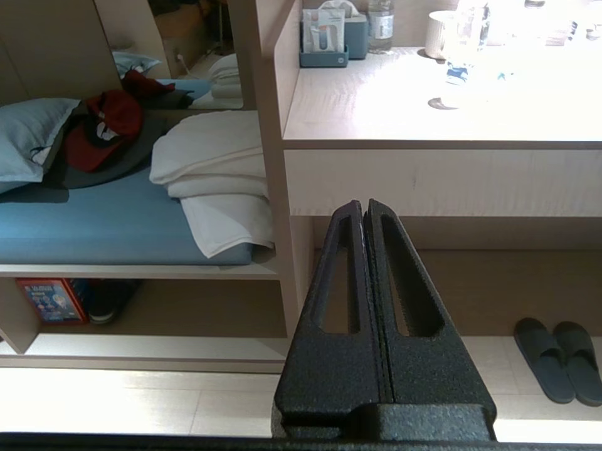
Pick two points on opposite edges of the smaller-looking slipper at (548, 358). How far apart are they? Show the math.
Physical size ≈ 10.4 cm
Edges: (531, 369), (562, 351)
Size in the image = √((562 − 531)² + (369 − 351)²) = 36 px
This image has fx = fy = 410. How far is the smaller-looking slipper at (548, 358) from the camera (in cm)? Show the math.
Distance = focal length × physical size / size in the image = 410 × 10.4 / 36 = 118.4 cm
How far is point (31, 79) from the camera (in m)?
1.151
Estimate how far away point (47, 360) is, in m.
1.183
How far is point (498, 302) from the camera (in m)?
1.355
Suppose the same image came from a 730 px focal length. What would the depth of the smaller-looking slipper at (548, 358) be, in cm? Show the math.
Distance = focal length × physical size / size in the image = 730 × 10.4 / 36 = 210.9 cm
